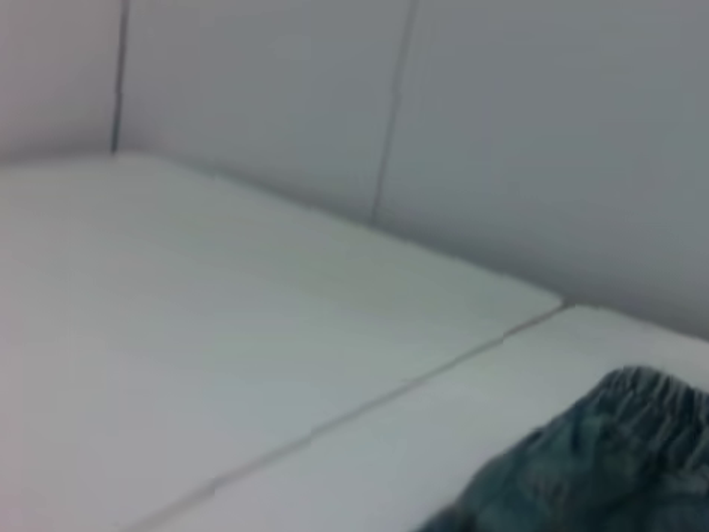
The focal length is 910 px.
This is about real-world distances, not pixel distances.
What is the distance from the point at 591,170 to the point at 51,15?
23.26 inches

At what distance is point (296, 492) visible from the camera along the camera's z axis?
0.472m

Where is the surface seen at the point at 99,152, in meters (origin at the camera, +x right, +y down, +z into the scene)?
(-0.311, -0.139, 1.103)

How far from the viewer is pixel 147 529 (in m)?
0.426

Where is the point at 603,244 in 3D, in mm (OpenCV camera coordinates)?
(225, -20, 850)

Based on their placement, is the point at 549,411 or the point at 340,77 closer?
the point at 549,411

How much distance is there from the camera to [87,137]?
108.5cm

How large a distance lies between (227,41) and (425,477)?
0.677 m

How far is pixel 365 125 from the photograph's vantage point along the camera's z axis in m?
0.969

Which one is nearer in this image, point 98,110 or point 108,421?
point 108,421

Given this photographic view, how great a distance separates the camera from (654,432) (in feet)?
1.823

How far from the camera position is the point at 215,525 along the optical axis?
43.6 cm

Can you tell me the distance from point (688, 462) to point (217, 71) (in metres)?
0.713

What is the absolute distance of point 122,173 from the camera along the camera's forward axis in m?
1.011

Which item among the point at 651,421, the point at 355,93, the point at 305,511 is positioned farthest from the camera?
the point at 355,93

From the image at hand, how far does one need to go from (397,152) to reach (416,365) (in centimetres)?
36.9

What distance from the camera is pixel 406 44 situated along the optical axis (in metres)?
0.926
